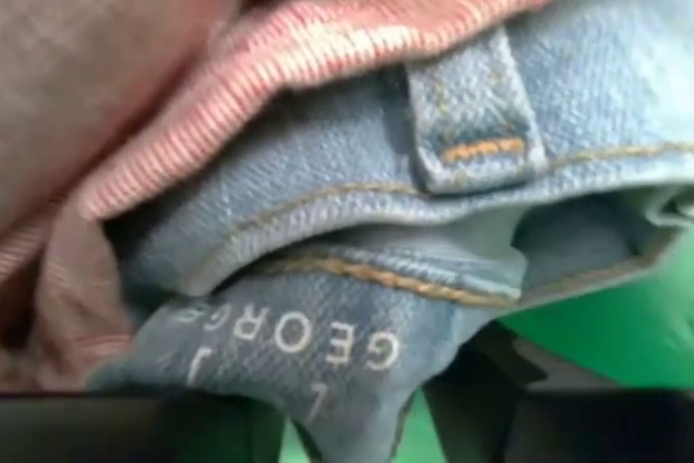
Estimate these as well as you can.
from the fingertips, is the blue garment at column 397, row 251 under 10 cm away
Yep.
